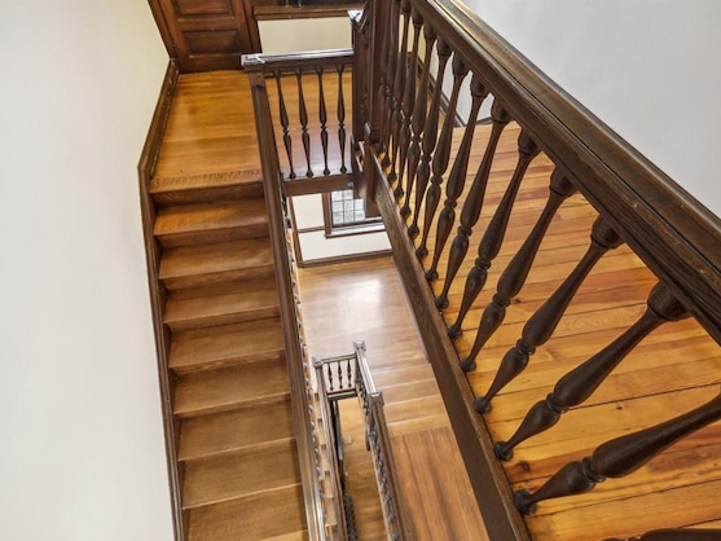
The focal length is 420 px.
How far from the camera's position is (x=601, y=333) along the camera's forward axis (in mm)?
1344

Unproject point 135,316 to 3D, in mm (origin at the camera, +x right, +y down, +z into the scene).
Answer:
(-1163, 238, 2156)

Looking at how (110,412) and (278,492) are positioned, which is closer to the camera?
(110,412)

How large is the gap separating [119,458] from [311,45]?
3.98 meters

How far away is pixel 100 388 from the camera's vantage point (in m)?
1.62

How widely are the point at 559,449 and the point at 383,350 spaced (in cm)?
398

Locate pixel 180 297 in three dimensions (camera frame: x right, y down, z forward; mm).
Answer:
(-1176, 174, 2731)

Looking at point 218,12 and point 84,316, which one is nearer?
point 84,316

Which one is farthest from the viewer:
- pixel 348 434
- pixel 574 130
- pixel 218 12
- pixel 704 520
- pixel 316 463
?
pixel 348 434

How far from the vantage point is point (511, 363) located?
87 centimetres

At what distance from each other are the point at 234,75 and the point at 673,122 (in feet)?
12.3

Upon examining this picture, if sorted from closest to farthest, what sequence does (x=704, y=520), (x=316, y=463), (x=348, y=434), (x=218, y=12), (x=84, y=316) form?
(x=704, y=520), (x=84, y=316), (x=316, y=463), (x=218, y=12), (x=348, y=434)

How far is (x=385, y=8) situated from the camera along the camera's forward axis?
5.44 feet

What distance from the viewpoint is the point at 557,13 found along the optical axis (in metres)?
2.23

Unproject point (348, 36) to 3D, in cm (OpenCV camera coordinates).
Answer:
(-12, -240, 433)

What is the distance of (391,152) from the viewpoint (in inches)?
78.7

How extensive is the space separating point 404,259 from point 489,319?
771 millimetres

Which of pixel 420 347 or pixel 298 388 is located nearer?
pixel 298 388

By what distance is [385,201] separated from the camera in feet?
6.77

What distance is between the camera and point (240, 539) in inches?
87.2

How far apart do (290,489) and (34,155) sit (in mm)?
1989

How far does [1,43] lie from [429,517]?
129 inches

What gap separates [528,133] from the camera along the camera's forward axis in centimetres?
76
